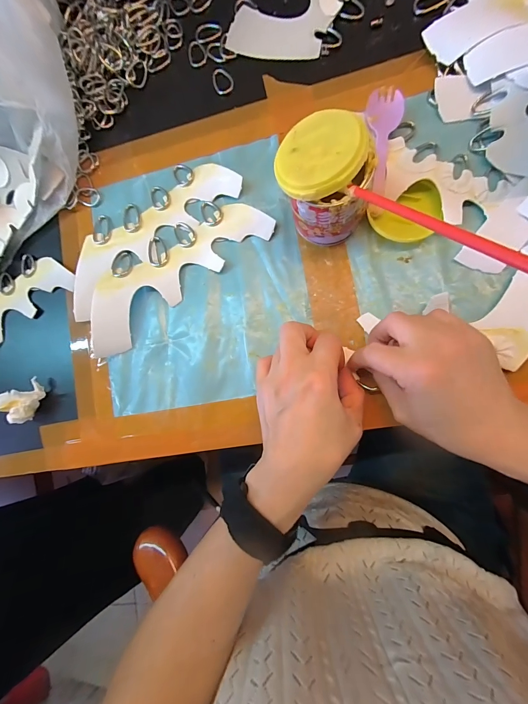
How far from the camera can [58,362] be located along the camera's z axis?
1.139ft

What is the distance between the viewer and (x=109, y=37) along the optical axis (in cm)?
33.8

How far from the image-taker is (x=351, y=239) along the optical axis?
0.29 meters

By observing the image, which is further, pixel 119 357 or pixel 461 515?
pixel 461 515

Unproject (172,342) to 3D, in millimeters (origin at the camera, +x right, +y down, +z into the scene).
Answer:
(-91, -10, 318)

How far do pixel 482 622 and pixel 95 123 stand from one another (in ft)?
1.92

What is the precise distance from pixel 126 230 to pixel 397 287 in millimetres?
275

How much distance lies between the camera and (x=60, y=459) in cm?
32.8

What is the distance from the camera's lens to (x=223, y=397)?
0.997 feet

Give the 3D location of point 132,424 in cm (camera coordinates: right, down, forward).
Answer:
(-13.2, 7.2, 31.8)

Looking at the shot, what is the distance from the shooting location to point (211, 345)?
30.9cm

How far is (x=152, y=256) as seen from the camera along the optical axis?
321mm

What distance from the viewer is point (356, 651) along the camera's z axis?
0.22m

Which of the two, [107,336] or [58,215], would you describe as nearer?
[107,336]

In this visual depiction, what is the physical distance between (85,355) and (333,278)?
0.27 meters

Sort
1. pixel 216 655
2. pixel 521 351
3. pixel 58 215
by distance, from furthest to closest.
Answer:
pixel 58 215
pixel 521 351
pixel 216 655

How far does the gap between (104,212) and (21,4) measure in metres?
0.18

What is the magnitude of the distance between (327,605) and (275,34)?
1.739ft

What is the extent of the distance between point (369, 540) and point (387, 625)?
7.2 centimetres

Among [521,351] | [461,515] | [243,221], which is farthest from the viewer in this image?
[461,515]

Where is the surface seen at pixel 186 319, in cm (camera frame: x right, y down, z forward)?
(-7.7, -3.2, 31.6)

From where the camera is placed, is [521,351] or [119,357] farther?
[119,357]

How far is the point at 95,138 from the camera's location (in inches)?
13.87
